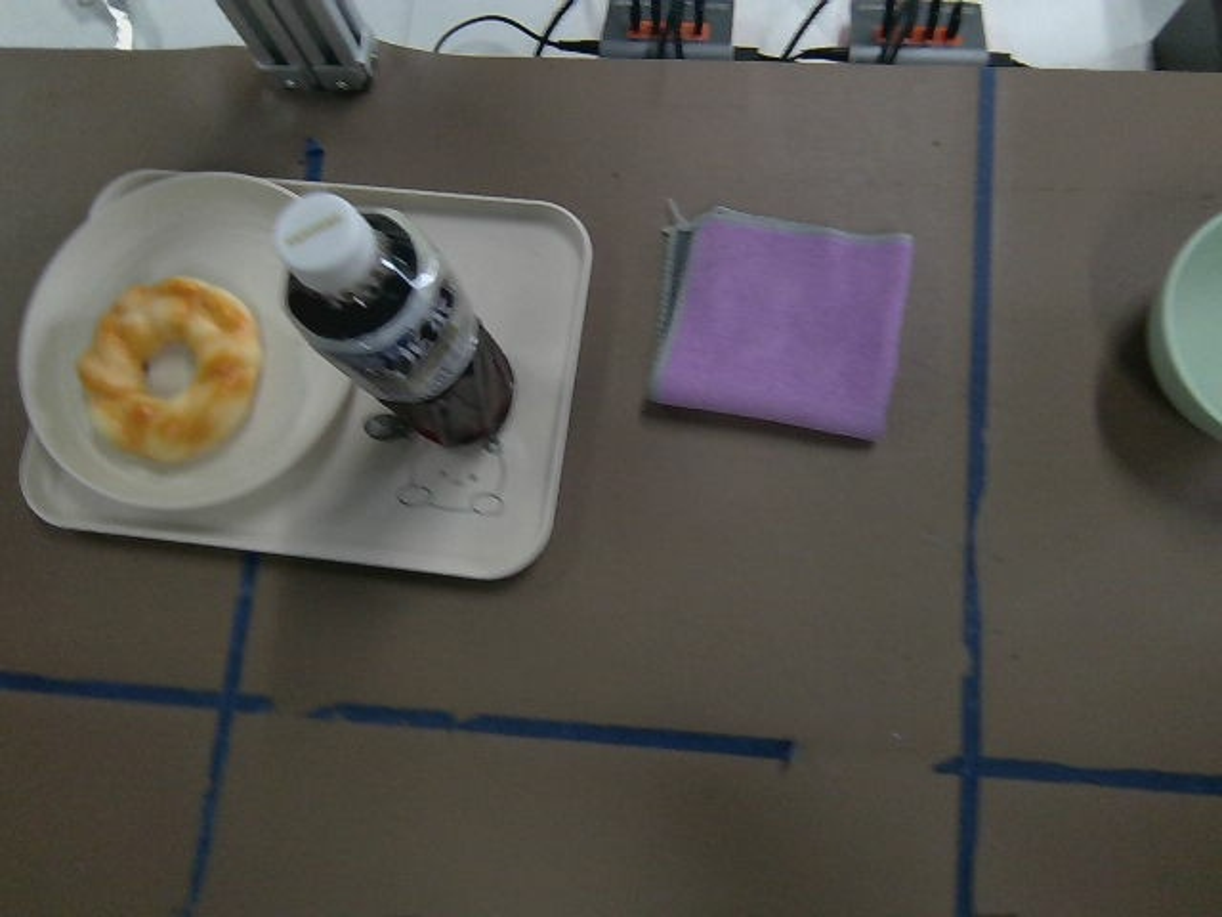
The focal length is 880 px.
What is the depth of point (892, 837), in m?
0.45
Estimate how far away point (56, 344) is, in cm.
51.1
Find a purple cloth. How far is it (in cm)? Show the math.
Pixel: (783, 314)
Edge pixels: (666, 305), (898, 339)
Apparent size = sqrt((898 - 666)^2 + (339 - 305)^2) = 234 px
Actual size ≈ 12.9 cm
Distance = focal length * actual size / apparent size = 880 * 12.9 / 234 = 48.5 cm
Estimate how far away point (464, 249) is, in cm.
52.3
